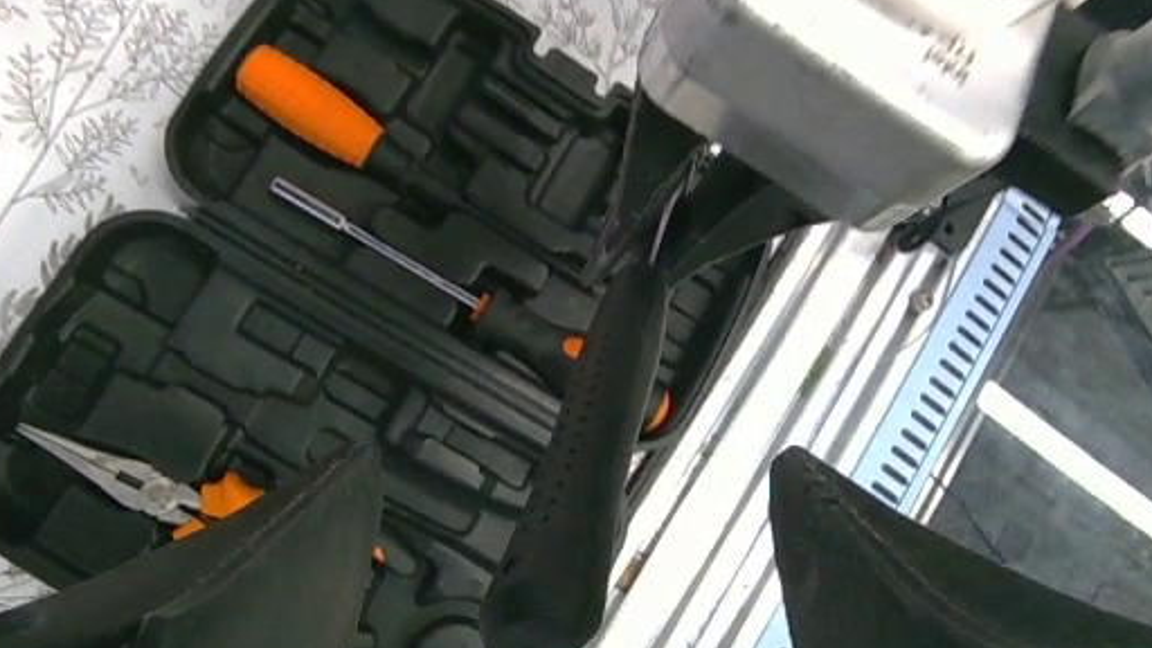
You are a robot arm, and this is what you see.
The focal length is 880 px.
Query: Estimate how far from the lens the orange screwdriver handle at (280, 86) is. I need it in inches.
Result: I'd say 14.3 in.
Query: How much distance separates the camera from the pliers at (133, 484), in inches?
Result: Somewhere near 13.5 in.
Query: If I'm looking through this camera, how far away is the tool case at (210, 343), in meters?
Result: Depth: 0.353 m.
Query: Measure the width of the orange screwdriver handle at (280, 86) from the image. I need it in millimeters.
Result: Probably around 27 mm.
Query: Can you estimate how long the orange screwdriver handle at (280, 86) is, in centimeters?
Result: About 6.1 cm, I think.
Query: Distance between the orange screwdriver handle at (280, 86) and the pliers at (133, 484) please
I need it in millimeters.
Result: Estimated: 172 mm.
